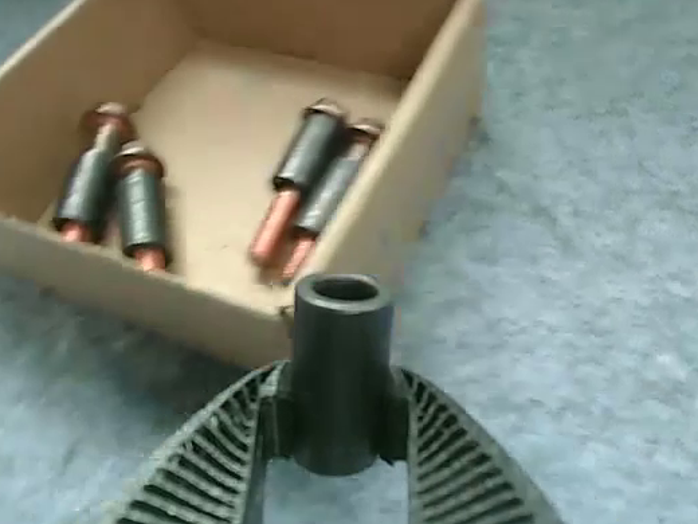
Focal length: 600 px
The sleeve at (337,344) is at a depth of 102 millimetres.
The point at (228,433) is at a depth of 100 millimetres.
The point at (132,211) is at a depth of 222 millimetres.
